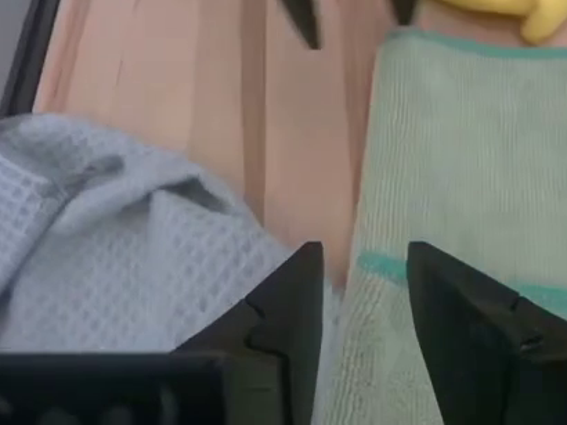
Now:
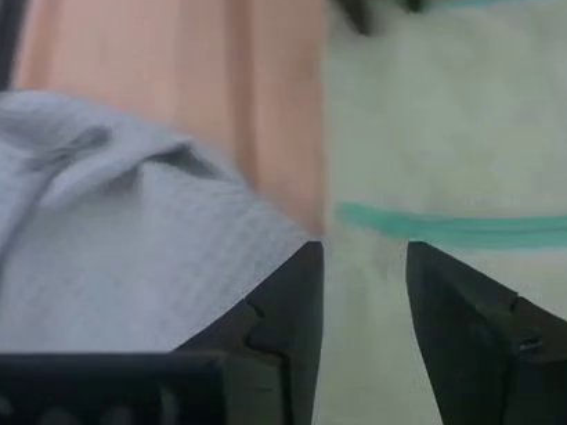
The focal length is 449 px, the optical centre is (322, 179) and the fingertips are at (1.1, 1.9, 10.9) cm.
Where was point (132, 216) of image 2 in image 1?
[141, 245]
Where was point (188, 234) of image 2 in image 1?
[196, 265]
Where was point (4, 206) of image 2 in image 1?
[20, 228]
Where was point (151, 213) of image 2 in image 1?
[160, 243]
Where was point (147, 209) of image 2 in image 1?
[156, 239]
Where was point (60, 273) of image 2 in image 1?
[69, 296]
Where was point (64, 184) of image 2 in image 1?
[78, 209]
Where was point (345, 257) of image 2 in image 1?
[363, 308]
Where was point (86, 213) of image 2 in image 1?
[98, 240]
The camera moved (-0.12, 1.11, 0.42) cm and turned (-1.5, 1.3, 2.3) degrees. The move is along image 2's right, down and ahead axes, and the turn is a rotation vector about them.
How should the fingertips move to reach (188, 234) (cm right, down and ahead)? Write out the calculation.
Same point in image 1: (196, 265)
Lens distortion: small
Without the rotation = (196, 265) rotated by (1.5, -1.3, -2.3) degrees = (189, 259)
Shift in y = 259 - 234 = 25 px
Pixels from centre = 259 - 179 = 80 px
Depth = (focal length · move down - pixels from centre · move ahead) / shift = (449 · 1.11 - 80 · 0.42) / 25 = (498.39 - 33.6) / 25 = 464.79 / 25 = 18.6 cm
Right of the camera = (x - centre x) · depth / focal length = (188 - 322) · 18.6 / 449 = -5.6 cm
Down from the camera = (y - centre y) · depth / focal length = (234 - 179) · 18.6 / 449 = 2.3 cm
From the fingertips = (right, down, depth) - fingertips = (-5.6, 2.3, 18.6) - (1.1, 1.9, 10.9) = (-6.7, 0.4, 7.7) cm
Between the fingers? no
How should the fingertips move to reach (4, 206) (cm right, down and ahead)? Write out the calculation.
Same point in image 1: (20, 228)
Lens distortion: small
Without the rotation = (20, 228) rotated by (1.5, -1.3, -2.3) degrees = (8, 229)
Shift in y = 229 - 206 = 23 px
Pixels from centre = 229 - 179 = 50 px
Depth = (focal length · move down - pixels from centre · move ahead) / shift = (449 · 1.11 - 50 · 0.42) / 23 = (498.39 - 21) / 23 = 477.39 / 23 = 20.8 cm
Right of the camera ≈ -15.0 cm
Down from the camera ≈ 1.3 cm
From the fingertips = (right, down, depth) - fingertips = (-15.0, 1.3, 20.8) - (1.1, 1.9, 10.9) = (-16.1, -0.6, 9.9) cm
Between the fingers? no
